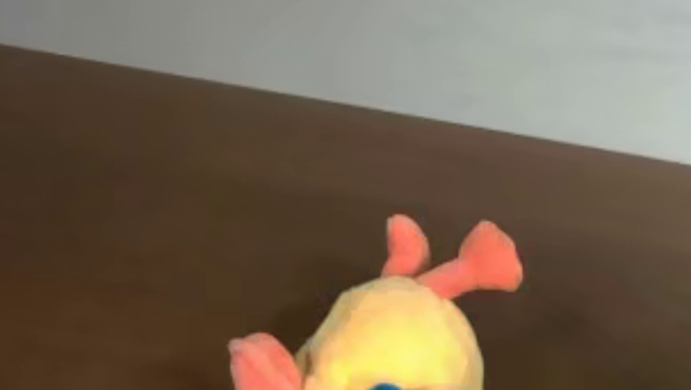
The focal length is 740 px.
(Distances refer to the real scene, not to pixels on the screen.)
Between point column 366, row 306 and point column 646, row 361, the distance is 17 cm.
Seen from the camera, point column 366, row 306 lies at a depth of 29 cm.
Measured from the camera, the farther of point column 270, row 58 and point column 646, row 361 is point column 270, row 58.
The segment joining point column 644, row 206 and point column 502, row 174 has a length of 11 cm.
The camera is separated from point column 502, row 174 by 54 cm.
Of point column 356, row 354 and point column 644, row 206, the one nearer the lens is point column 356, row 354.
The estimated distance from point column 664, row 74 to point column 270, row 58 is 32 cm.
